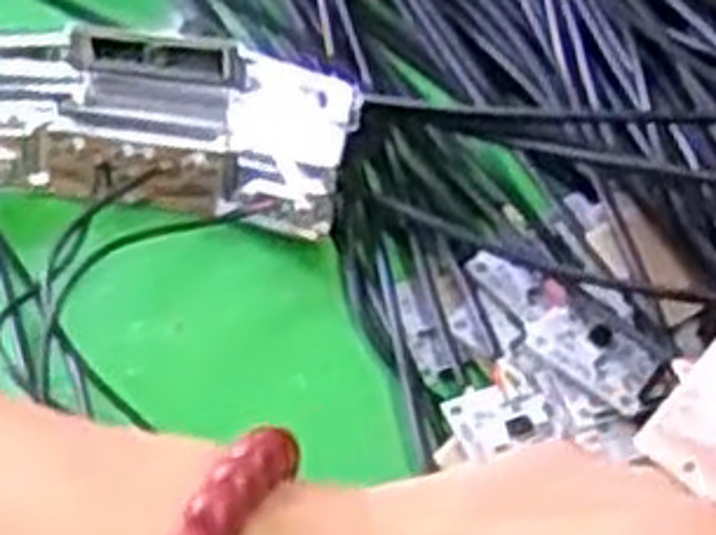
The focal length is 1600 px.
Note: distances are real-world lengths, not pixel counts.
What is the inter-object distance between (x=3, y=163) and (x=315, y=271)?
7.6 centimetres

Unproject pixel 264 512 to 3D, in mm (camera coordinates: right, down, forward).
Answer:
(-13, 33, 218)

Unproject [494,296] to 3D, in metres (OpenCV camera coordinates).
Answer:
(0.028, 0.006, 0.328)

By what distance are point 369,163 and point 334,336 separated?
0.042 meters

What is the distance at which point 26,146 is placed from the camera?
1.168ft

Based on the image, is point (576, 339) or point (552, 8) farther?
point (552, 8)

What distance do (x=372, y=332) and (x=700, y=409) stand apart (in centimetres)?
7.4

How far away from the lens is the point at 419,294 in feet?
1.095

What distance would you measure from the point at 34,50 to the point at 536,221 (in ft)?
0.397

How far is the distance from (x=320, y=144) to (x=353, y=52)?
0.036 metres

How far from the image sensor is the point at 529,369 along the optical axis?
0.316 m

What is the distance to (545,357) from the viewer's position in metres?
0.315

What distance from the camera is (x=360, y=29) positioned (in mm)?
376

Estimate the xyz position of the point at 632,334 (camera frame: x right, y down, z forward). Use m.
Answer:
(0.054, 0.013, 0.314)

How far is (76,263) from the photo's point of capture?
13.41 inches

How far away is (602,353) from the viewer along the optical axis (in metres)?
0.314

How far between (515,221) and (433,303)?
0.025 m

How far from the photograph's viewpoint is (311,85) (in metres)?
0.343

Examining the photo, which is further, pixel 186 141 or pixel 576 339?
pixel 186 141

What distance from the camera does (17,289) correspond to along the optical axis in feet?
1.138
